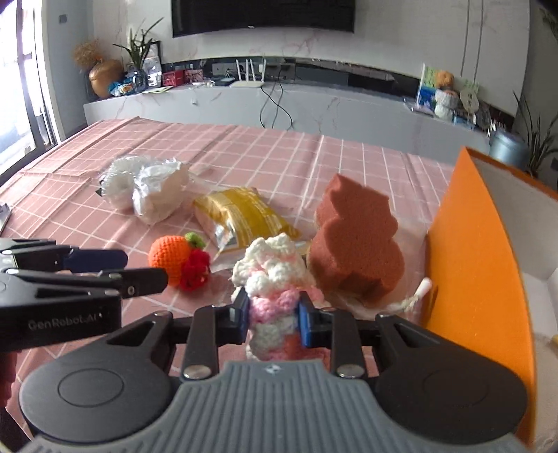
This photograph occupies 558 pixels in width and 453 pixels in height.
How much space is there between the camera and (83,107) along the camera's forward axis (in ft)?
5.610

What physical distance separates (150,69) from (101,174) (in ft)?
5.977

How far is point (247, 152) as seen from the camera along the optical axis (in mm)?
415

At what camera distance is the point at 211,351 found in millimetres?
65

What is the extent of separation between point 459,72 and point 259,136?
5.006 ft

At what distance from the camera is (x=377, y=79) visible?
1.318m

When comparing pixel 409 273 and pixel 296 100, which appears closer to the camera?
pixel 409 273

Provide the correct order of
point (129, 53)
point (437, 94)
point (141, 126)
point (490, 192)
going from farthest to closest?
point (129, 53), point (437, 94), point (141, 126), point (490, 192)

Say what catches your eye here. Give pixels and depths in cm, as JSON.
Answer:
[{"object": "orange box", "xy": [478, 261], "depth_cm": 11.6}, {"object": "ball", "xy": [169, 251], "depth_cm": 19.5}, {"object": "pink-and-white crochet pouch", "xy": [272, 275], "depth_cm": 12.5}, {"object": "yellow packet", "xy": [244, 213], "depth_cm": 22.4}, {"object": "brown sponge", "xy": [356, 251], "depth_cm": 18.7}]

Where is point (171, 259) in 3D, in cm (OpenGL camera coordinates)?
(-8.1, -2.0, -19.4)

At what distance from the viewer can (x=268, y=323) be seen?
0.113 meters

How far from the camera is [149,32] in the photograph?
140.5 centimetres

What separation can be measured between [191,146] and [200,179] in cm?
13.5

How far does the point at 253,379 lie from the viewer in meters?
0.054

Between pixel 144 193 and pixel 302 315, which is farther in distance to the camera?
pixel 144 193

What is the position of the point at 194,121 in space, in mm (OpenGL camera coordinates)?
(-541, 756, -1578)

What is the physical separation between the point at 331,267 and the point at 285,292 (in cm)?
6.2

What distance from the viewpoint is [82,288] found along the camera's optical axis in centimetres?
9.7
